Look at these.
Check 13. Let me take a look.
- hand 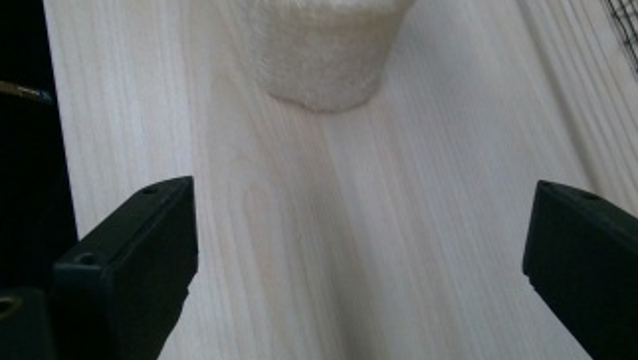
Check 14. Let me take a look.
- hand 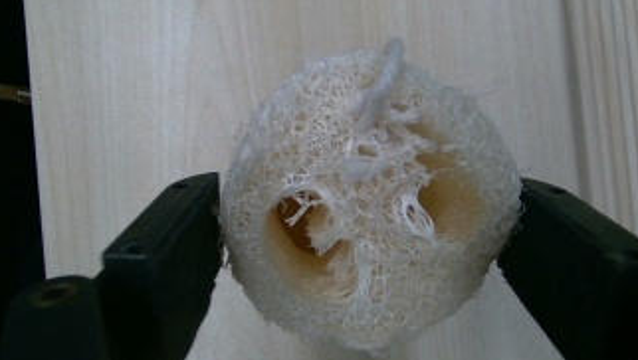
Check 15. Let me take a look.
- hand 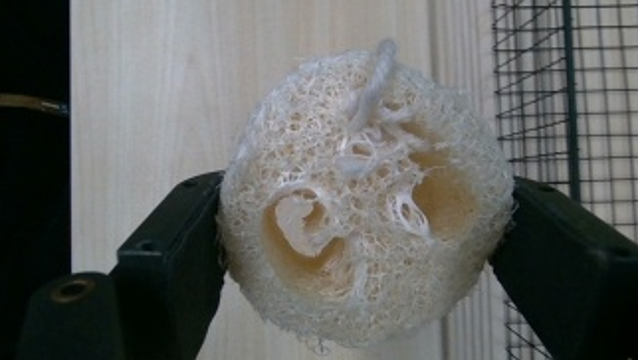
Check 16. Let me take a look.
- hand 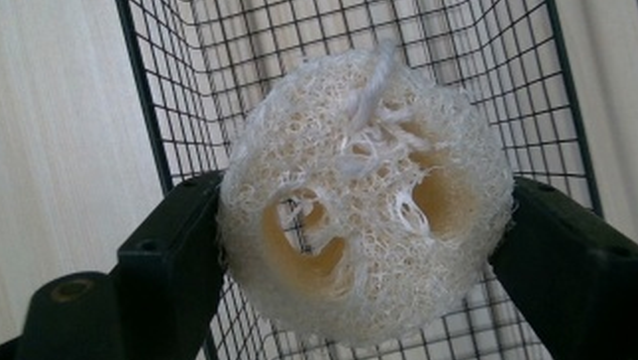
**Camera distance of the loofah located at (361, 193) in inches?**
2.8 inches or so.

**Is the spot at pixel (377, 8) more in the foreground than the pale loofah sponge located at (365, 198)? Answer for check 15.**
no

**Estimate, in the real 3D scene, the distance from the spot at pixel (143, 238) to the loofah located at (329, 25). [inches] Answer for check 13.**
Looks like 3.0 inches.

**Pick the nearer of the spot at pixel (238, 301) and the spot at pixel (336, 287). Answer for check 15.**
The spot at pixel (336, 287) is the nearer one.

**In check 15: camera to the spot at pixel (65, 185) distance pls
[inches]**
13.6 inches, roughly.

